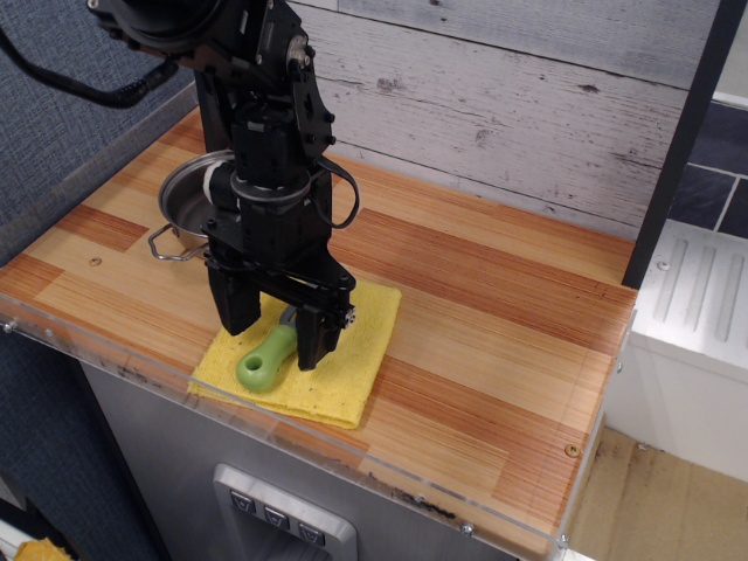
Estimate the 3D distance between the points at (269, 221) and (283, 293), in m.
0.05
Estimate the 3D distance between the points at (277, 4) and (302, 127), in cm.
5.9
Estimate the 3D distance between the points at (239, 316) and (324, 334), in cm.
7.0
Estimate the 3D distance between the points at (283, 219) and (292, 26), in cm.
9.5
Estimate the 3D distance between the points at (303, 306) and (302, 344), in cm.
2.6
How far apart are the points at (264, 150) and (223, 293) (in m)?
0.10
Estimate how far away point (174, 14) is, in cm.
23.5
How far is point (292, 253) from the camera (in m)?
0.38
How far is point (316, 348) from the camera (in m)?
0.39
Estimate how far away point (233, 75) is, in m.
0.30
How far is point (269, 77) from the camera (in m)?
0.30
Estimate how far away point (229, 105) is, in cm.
34.4
